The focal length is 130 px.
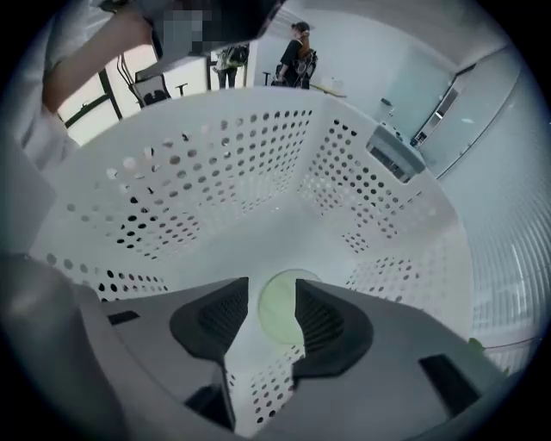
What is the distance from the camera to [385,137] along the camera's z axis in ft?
3.188
